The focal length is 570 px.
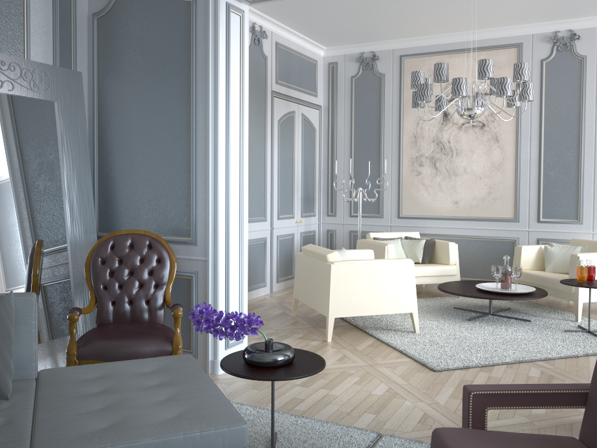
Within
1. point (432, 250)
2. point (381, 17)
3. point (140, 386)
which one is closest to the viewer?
point (140, 386)

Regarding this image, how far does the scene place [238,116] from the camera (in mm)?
3414

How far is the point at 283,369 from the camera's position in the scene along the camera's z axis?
7.09 ft

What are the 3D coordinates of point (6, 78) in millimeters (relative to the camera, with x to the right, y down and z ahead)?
(-1582, -787, 3080)

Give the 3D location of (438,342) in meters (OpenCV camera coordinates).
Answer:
(0.98, 0.82, 4.02)

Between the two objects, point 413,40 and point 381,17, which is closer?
point 381,17

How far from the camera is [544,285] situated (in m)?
5.00

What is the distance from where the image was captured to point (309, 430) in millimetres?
2544

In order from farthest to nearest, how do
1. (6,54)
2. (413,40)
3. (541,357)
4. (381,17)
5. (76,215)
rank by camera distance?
(413,40)
(381,17)
(541,357)
(76,215)
(6,54)

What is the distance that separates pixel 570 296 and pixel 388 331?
1642 millimetres

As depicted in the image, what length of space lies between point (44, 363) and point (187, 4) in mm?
2170

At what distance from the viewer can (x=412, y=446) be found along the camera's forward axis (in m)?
2.40

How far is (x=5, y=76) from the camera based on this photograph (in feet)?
10.1

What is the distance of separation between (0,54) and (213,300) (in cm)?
177

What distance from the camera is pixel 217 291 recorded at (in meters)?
3.31

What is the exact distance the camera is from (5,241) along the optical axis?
302cm

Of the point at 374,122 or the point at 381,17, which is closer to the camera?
the point at 381,17

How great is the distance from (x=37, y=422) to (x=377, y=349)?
99.5 inches

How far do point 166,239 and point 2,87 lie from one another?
3.97ft

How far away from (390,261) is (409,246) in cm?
172

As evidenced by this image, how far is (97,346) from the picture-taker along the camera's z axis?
2.81 m

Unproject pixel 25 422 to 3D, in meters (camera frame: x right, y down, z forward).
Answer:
(-0.82, 0.59, 1.73)

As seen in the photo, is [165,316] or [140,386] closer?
[140,386]
